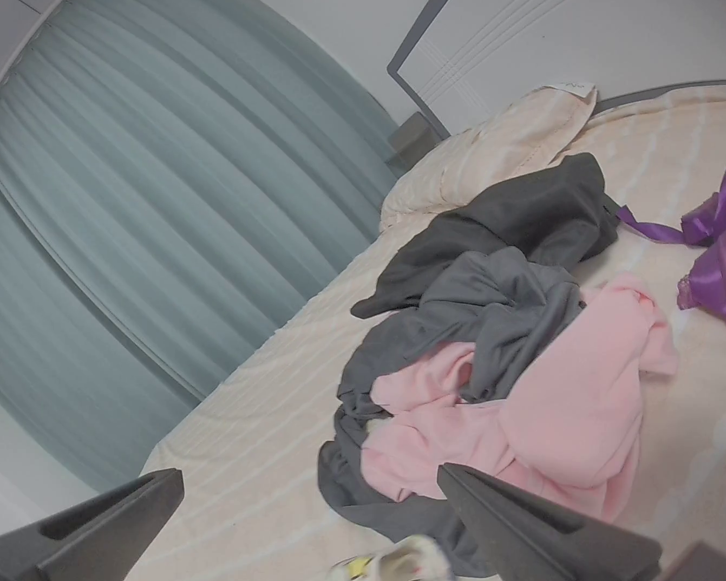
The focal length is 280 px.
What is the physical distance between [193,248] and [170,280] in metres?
0.20

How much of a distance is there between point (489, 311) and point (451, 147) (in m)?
0.88

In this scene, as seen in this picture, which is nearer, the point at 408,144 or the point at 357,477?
the point at 357,477

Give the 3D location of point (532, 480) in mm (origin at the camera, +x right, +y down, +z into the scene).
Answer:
(100, 99, 126)

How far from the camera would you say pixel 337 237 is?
1.35 m

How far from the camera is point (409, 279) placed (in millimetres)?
336

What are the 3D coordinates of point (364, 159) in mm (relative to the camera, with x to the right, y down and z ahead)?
(23, -663, 1394)

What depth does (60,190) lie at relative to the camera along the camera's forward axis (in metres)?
0.93

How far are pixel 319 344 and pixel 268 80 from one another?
1327 millimetres

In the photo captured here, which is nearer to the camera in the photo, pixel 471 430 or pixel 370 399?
pixel 471 430

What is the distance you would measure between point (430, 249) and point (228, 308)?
1211mm

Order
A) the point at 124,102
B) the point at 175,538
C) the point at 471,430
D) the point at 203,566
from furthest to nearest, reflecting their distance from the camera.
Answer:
the point at 124,102 > the point at 175,538 > the point at 203,566 > the point at 471,430

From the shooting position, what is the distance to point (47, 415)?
1050mm

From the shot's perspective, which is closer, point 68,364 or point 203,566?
point 203,566

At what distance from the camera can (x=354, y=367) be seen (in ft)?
1.09

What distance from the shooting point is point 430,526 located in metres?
0.16

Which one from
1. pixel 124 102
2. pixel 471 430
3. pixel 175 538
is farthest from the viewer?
pixel 124 102

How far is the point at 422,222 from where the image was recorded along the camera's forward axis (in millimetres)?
767

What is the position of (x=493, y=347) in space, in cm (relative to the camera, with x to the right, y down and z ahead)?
(8.5, 3.4, 17.4)

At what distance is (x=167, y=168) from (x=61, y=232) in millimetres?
734

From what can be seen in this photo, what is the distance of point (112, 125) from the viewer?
0.97 meters

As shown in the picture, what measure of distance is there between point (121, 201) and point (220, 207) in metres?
0.54

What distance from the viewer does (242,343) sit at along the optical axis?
1.33 m
